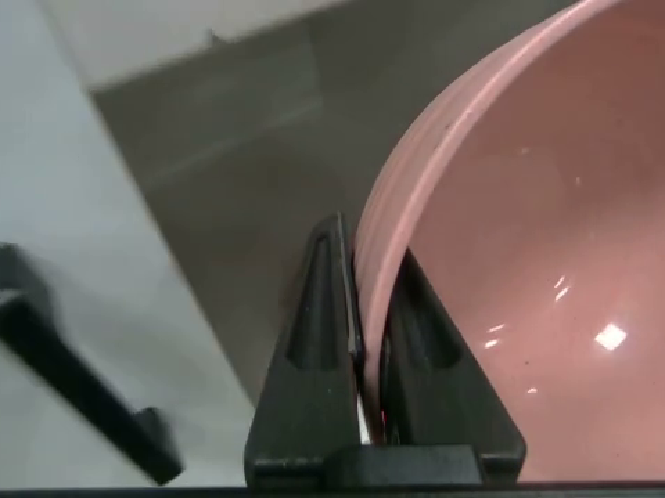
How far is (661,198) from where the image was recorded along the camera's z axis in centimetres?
15.8

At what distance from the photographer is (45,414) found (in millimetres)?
174

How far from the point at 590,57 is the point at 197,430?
238 mm

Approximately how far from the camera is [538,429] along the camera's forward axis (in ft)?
0.516

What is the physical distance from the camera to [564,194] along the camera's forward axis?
16.0cm

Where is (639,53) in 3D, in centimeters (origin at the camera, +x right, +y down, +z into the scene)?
(8.4, -5.4, 12.5)

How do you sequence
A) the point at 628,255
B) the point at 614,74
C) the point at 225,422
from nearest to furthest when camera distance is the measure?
the point at 614,74
the point at 628,255
the point at 225,422

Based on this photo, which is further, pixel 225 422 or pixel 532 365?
pixel 225 422

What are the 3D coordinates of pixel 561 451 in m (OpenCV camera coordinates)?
(0.078, 0.069, 0.153)

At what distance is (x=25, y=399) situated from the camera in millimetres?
166

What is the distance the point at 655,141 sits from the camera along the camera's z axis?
0.486 ft

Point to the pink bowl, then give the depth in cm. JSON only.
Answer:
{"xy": [572, 237], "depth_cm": 16.7}

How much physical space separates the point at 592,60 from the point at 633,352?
4.13 inches

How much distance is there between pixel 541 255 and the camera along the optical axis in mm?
166

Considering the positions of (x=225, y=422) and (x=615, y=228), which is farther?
(x=225, y=422)

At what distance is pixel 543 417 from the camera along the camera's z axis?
0.525 feet

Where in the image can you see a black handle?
(74, 388)

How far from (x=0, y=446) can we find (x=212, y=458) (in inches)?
4.59
